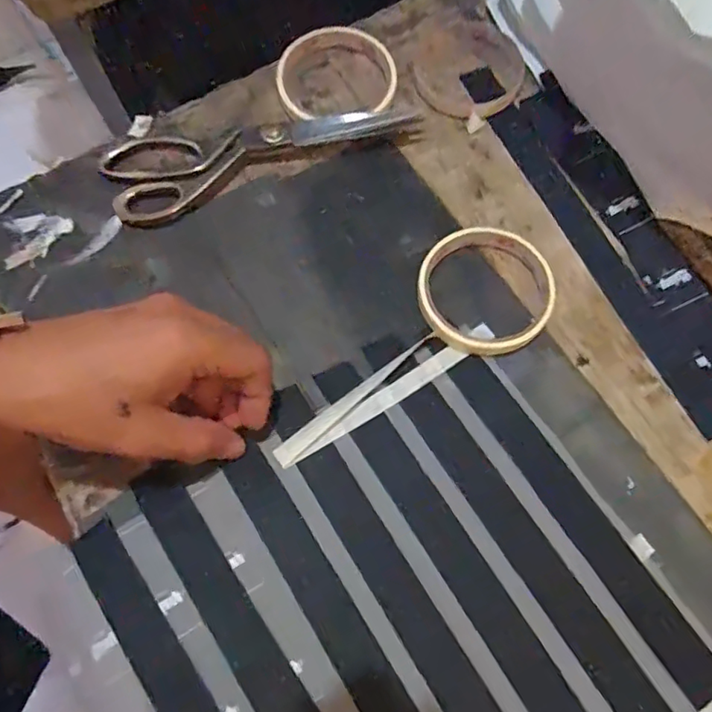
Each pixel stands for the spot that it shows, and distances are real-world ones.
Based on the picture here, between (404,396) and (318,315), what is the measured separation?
8.0 cm

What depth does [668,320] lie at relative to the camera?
1.178 ft

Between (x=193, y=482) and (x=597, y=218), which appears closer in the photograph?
(x=193, y=482)

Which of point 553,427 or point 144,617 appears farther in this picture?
point 553,427

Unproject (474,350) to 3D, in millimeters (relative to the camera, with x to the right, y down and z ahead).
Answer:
(75, -3, 348)

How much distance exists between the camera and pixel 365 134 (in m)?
0.404

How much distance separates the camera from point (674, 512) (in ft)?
1.046

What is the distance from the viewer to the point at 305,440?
327 millimetres

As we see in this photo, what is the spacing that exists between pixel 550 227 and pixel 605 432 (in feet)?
0.482

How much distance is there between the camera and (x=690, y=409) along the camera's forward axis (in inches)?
13.35

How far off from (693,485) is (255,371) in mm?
262

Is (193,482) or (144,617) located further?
(193,482)

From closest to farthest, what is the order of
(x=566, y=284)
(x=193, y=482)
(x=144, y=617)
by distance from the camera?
(x=144, y=617) → (x=193, y=482) → (x=566, y=284)

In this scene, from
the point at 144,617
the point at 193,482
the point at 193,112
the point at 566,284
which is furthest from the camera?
the point at 193,112

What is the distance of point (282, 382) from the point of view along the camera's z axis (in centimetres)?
34.4

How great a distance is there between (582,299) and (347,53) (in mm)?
262

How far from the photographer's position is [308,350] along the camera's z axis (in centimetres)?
35.6

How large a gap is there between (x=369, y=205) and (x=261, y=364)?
6.47 inches

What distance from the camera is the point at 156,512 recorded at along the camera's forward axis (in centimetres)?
31.2

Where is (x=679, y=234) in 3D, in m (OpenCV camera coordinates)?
(0.220, -0.082, 0.375)

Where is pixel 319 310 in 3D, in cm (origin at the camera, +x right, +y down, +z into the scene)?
(-2.4, -3.1, 37.0)

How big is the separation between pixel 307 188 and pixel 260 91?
0.286 ft

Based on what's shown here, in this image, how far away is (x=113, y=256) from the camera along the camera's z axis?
380 mm
